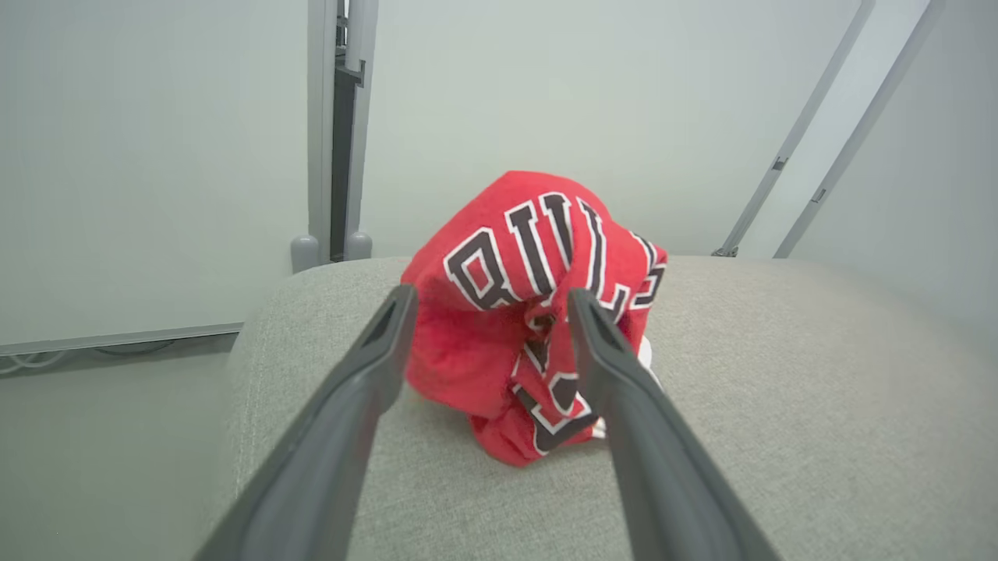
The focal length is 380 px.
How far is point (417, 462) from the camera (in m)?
0.202
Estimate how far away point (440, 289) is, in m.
0.169
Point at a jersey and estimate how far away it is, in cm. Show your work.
Position in the image: (531, 311)
Opposite edges: (454, 407), (610, 215)
Size in the image = sqrt((610 - 454)**2 + (407 - 215)**2) = 247 px
True size ~ 11.8 cm
Distance from the camera = focal length * true size / size in the image = 380 * 11.8 / 247 = 18.2 cm
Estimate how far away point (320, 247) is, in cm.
62.4
